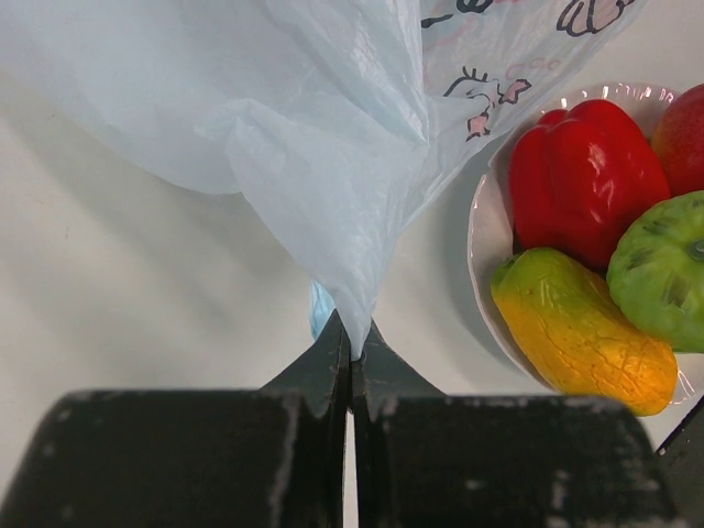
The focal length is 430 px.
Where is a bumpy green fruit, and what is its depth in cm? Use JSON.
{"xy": [656, 268], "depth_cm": 18.2}
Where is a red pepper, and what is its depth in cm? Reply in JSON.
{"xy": [587, 175], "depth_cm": 21.8}
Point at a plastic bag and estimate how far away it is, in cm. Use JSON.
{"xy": [404, 114], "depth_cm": 15.4}
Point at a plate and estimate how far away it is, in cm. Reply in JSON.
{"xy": [490, 237], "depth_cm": 26.5}
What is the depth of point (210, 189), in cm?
28.2
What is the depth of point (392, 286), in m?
0.296
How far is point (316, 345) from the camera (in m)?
0.108
